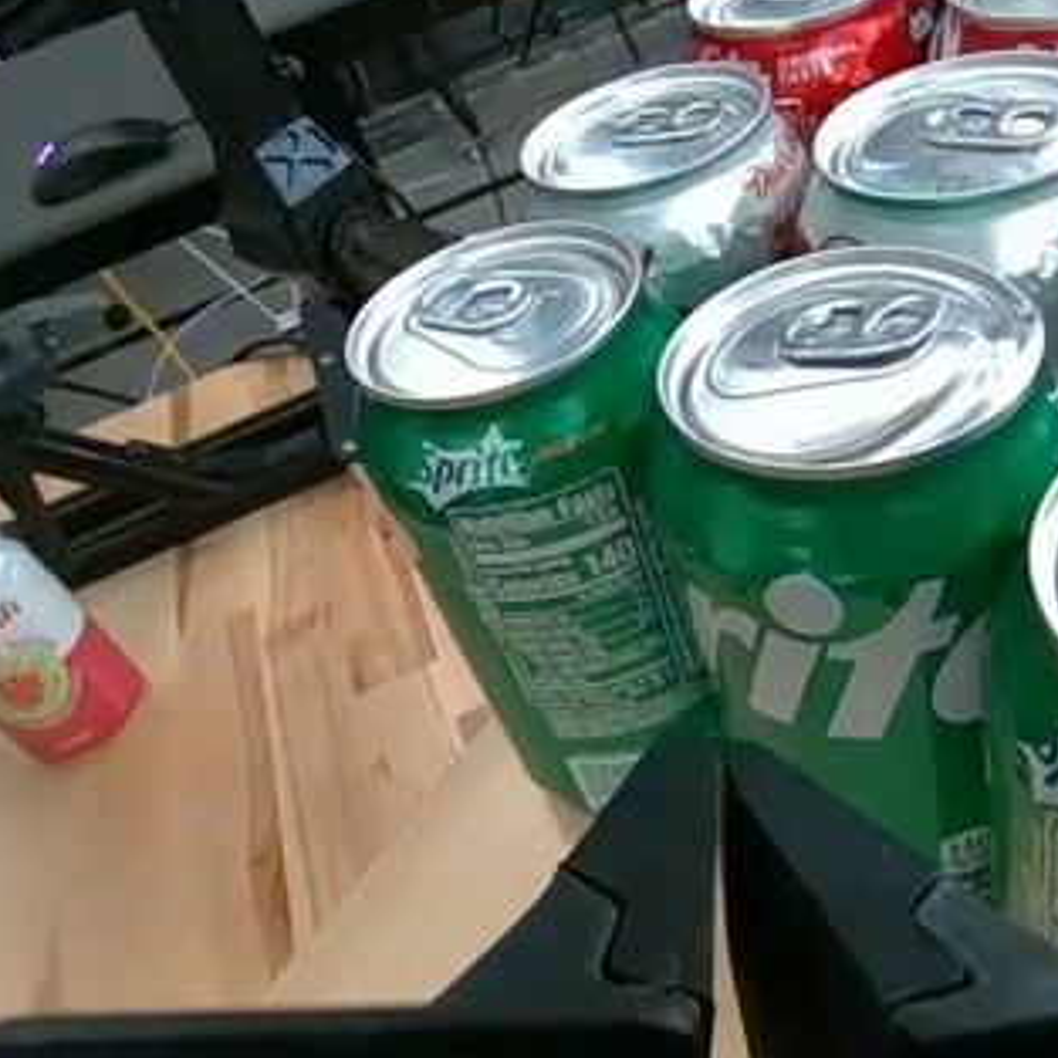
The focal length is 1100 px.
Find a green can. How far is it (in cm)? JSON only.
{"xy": [512, 336], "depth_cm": 18.3}
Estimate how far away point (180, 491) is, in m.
0.636
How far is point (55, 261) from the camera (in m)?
0.927
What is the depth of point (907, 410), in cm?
14.2
